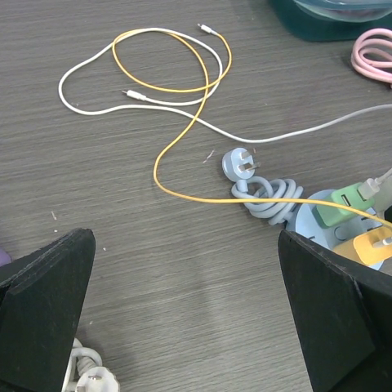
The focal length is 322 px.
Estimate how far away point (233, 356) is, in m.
0.308
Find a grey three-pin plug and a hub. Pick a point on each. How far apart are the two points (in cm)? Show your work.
Grey three-pin plug: at (241, 163), depth ≈ 35.1 cm
Hub: at (309, 225), depth ≈ 33.1 cm
Difference in the image plane ≈ 9.4 cm
Depth difference = 35.1 - 33.1 = 2.0 cm
Total distance = √(difference in the image plane² + depth difference²) = √(9.4² + 2.0²) = 9.6 cm
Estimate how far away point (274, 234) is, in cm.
35.6
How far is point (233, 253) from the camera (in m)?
0.344
